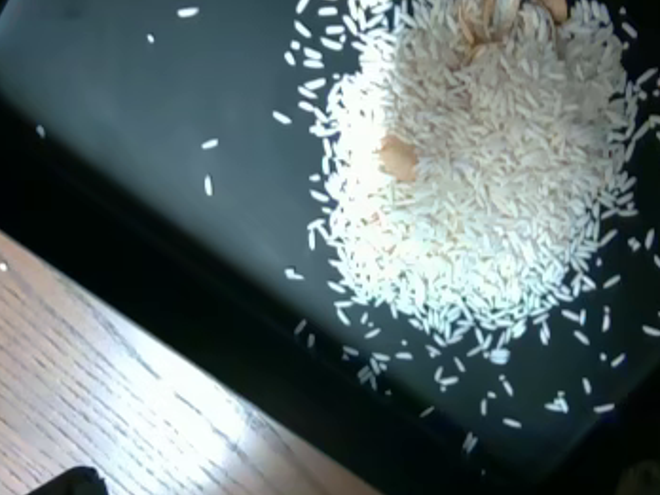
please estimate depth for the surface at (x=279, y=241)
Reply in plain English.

The depth of the surface at (x=279, y=241) is 21.5 centimetres.

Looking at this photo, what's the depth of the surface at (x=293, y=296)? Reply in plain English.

Relative to the camera, the surface at (x=293, y=296) sits at a depth of 21.9 centimetres.

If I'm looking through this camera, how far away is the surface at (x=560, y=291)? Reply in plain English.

The surface at (x=560, y=291) has a depth from the camera of 20.9 centimetres.

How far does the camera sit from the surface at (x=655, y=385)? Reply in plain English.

The surface at (x=655, y=385) sits 21.1 centimetres from the camera.

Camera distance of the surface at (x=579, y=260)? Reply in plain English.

The picture puts the surface at (x=579, y=260) at a depth of 20.6 centimetres.

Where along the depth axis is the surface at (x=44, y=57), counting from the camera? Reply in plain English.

The distance from the camera to the surface at (x=44, y=57) is 20.9 centimetres.

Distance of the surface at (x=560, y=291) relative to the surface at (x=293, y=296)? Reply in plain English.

The direct distance between the surface at (x=293, y=296) and the surface at (x=560, y=291) works out to 9.3 centimetres.

